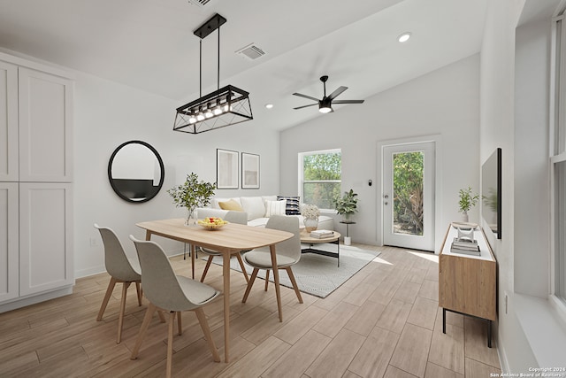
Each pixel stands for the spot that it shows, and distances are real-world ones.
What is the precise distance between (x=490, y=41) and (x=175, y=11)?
324 cm

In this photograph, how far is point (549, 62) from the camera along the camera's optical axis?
127 cm

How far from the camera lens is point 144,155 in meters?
3.80

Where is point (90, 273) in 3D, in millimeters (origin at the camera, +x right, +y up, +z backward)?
(-2598, -1135, -3305)

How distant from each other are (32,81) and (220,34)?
1.92 meters

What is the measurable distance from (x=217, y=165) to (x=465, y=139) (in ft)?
14.7

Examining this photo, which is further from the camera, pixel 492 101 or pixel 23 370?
pixel 492 101

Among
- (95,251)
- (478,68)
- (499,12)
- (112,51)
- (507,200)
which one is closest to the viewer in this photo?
(507,200)

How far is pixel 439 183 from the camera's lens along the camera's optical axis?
430 cm

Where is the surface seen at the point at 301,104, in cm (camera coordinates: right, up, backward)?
(38, 175, -508)

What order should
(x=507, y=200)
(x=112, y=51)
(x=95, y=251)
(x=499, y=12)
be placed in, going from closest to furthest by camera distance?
(x=507, y=200) < (x=499, y=12) < (x=112, y=51) < (x=95, y=251)

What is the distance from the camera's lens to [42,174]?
8.18ft

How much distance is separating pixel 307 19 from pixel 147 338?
10.9 feet

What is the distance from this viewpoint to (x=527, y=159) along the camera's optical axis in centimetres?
132

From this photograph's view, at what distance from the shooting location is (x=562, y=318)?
3.67ft

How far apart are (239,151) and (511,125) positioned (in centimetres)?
466

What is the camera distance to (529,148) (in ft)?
4.30

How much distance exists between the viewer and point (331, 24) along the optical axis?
273 cm

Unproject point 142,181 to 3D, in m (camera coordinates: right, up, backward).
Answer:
(-2.18, 0.11, -3.80)

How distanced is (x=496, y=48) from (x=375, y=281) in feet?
8.83

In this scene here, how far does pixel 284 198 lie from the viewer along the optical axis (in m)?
5.61

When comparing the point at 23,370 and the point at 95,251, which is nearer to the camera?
the point at 23,370

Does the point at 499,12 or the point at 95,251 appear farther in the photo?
the point at 95,251
